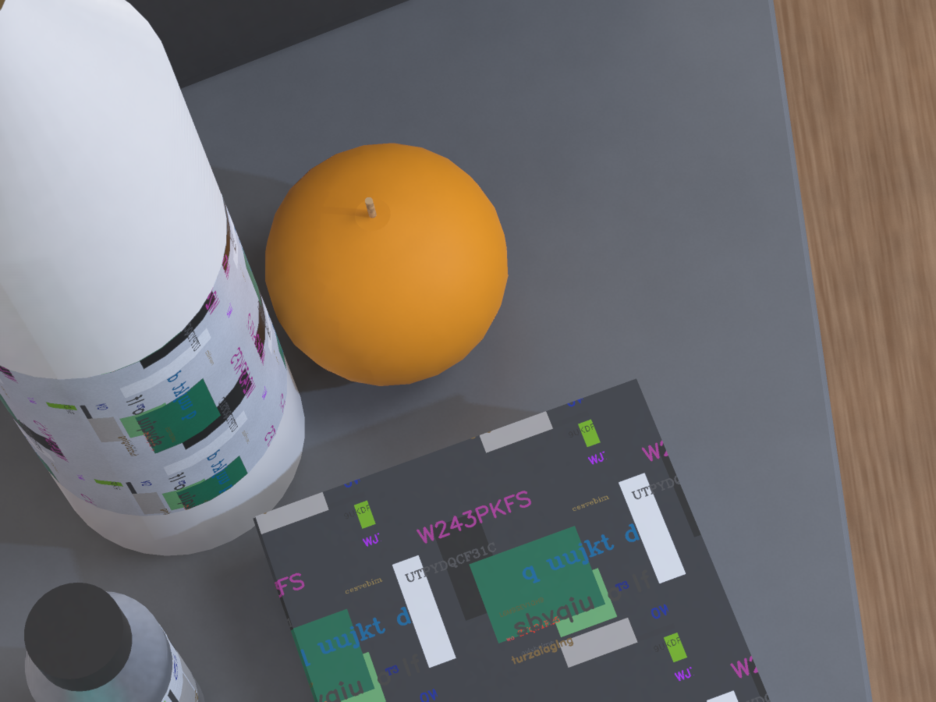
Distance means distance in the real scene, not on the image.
(1) How much is the distance from the point at column 64, row 636 to the point at column 445, row 337?
Solution: 165 millimetres
(2) Quick one: depth of the bottle at column 101, row 650?
Solution: 781 millimetres
(3) What's the range from the camera to the point at column 279, row 237?
Solution: 870 millimetres
(4) How much distance lies between the bottle at column 101, row 650 and the point at column 279, row 237, point to point?
Solution: 161 millimetres
